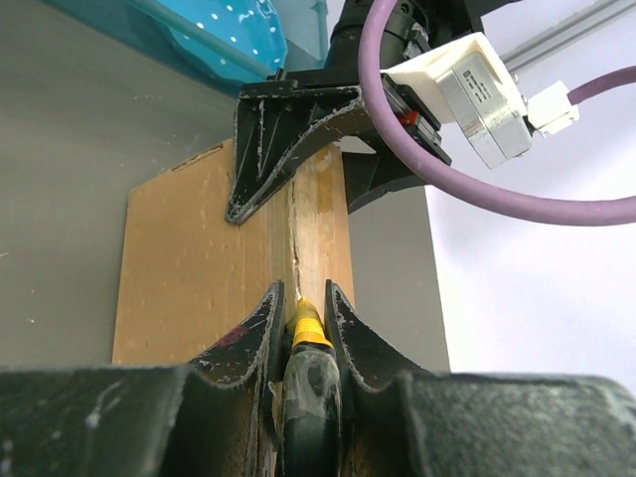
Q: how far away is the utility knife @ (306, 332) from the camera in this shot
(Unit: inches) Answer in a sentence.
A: The utility knife @ (306, 332) is at a depth of 4.3 in.
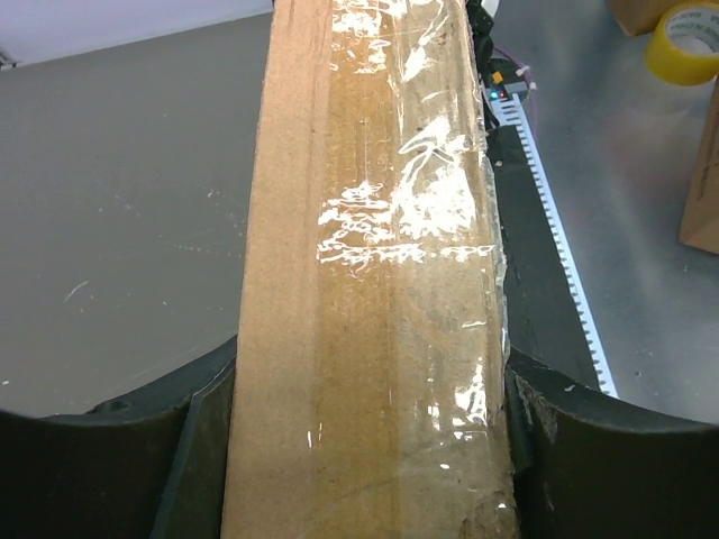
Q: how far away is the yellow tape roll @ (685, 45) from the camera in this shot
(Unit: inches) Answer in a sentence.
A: The yellow tape roll @ (685, 45) is at a depth of 22.5 in.
